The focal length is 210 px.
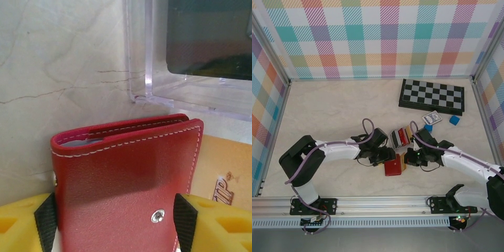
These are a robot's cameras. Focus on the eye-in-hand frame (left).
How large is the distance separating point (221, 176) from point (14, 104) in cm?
11.1

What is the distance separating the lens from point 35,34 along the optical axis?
2.51 inches

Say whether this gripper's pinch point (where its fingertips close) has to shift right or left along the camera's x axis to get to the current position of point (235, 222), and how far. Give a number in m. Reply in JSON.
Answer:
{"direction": "right", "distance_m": 0.041}

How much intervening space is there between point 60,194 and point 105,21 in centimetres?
6.8

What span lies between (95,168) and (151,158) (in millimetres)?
27

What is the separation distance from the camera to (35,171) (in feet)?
0.268

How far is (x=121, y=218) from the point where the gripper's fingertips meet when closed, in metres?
0.012

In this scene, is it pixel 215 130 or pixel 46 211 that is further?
pixel 215 130

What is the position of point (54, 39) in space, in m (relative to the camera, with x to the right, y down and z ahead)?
(-0.024, -0.029, 0.068)

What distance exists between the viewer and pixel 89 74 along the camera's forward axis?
80 mm

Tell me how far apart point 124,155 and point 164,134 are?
2.1cm

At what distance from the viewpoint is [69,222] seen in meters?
0.084

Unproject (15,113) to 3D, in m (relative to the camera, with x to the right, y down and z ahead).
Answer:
(-0.038, -0.004, 0.069)

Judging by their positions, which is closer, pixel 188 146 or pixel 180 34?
pixel 180 34

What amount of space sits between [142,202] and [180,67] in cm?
6.6

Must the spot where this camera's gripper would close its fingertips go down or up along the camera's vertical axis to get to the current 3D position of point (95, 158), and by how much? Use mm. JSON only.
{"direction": "up", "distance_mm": 23}

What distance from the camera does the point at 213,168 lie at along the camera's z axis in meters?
0.121

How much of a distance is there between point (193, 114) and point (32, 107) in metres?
0.095

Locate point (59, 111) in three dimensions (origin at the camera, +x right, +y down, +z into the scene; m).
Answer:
(-0.026, -0.006, 0.078)

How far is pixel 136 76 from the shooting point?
0.094m

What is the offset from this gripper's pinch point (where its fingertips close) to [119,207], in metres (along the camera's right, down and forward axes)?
(0.002, 0.002, 0.003)

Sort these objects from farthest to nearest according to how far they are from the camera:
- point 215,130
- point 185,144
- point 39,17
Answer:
point 215,130 > point 185,144 > point 39,17

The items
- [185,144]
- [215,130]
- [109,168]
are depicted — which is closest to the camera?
[109,168]

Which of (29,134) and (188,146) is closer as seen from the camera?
(29,134)

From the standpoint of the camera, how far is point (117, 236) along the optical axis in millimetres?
103

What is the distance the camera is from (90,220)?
89mm

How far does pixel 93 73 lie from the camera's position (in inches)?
3.18
